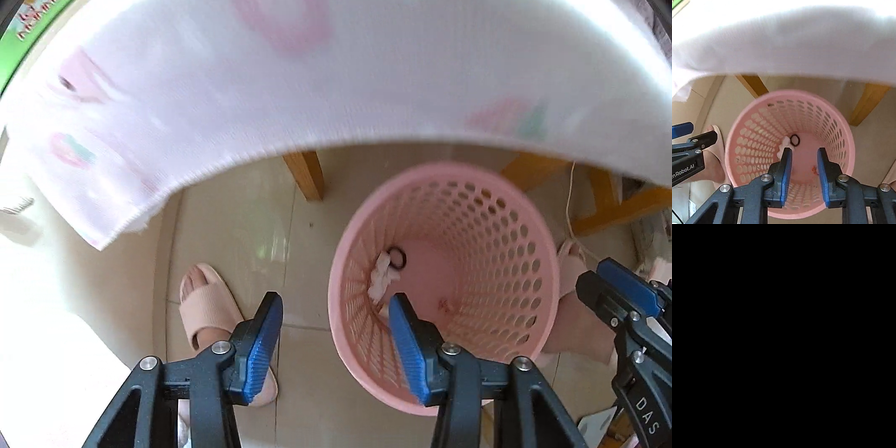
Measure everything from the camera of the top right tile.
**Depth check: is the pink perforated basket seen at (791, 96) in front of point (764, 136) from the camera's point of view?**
yep

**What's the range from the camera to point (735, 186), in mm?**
226 millimetres

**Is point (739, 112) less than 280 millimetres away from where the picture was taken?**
nope

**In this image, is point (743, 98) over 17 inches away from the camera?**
yep

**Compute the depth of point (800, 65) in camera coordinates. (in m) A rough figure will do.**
0.06 metres

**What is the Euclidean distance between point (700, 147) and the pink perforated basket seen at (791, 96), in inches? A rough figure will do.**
8 inches

